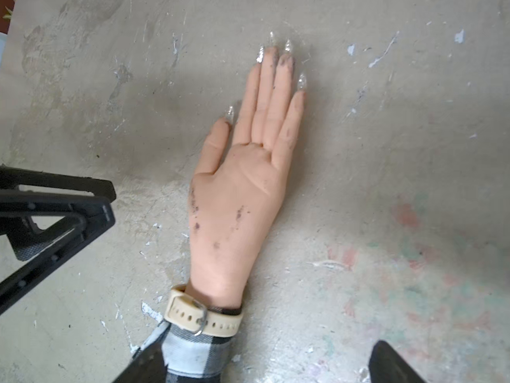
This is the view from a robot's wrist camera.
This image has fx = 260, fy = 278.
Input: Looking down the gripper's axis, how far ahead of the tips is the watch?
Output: roughly 6.7 centimeters
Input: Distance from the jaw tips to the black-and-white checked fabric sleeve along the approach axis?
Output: roughly 5.4 centimeters
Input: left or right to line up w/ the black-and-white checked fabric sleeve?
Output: left
